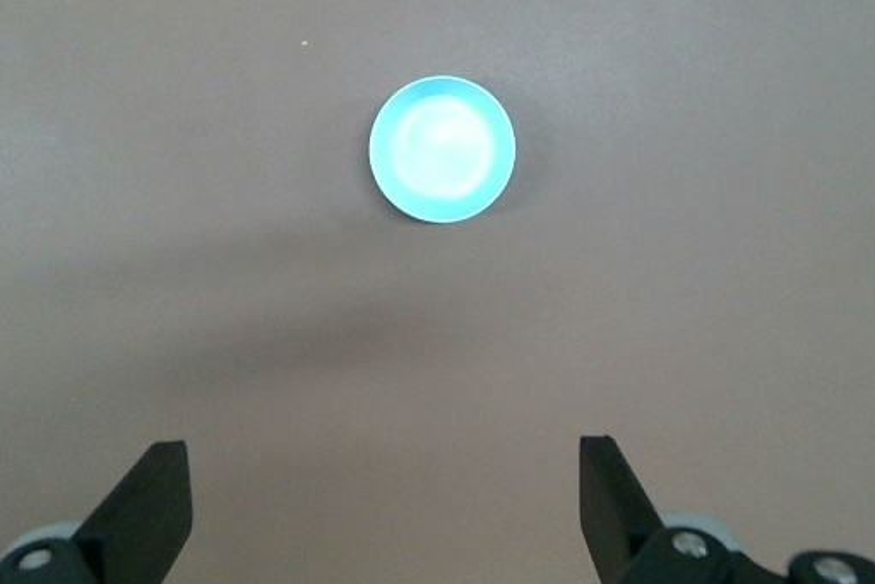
The TCP, moving up or down in the tool frame to center on the blue bowl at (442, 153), needs to go 0.059 m up.
To be level with the blue bowl, the gripper must still advance 0.429 m.
The off-center distance of the blue bowl from the gripper centerline is 0.027 m to the right.
